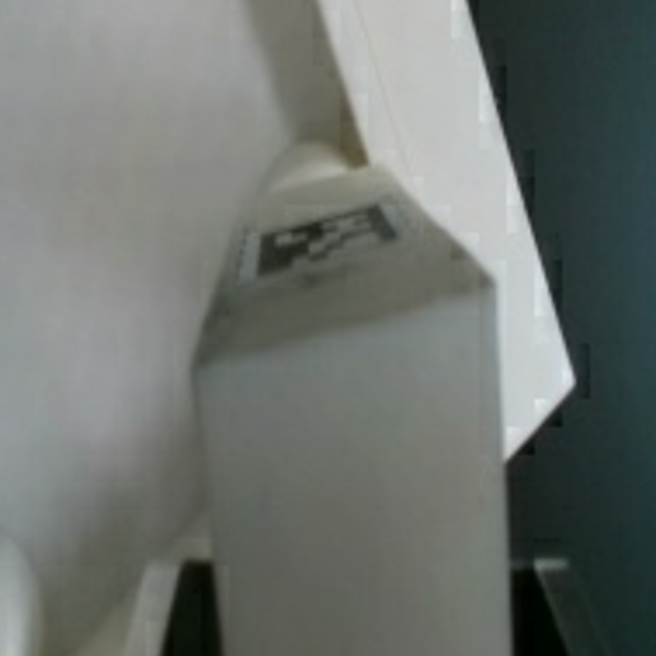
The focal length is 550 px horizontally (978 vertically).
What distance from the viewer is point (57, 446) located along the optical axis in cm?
15.6

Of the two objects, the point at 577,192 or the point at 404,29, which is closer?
the point at 404,29

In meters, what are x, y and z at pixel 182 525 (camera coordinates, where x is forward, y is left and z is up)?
(0.162, 0.043, -0.033)

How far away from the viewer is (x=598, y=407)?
0.166 metres

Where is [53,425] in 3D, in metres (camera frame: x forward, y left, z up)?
(0.155, 0.078, -0.015)

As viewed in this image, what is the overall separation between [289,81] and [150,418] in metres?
0.066

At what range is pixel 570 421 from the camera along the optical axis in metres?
0.167

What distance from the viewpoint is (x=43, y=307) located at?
14.9cm

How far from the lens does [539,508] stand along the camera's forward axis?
6.70 inches

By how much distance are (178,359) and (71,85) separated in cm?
4.9

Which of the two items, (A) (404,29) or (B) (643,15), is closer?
(A) (404,29)

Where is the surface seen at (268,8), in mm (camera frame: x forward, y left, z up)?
(141, 15, 47)

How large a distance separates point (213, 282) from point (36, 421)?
55mm

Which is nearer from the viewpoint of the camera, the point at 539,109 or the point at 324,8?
the point at 324,8

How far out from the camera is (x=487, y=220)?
0.417ft

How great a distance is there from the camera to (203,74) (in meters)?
0.143

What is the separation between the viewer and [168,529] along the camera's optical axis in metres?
0.162

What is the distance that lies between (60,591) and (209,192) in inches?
3.20

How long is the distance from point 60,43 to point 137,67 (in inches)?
0.76

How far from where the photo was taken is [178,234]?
0.149m

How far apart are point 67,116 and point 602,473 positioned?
0.164m
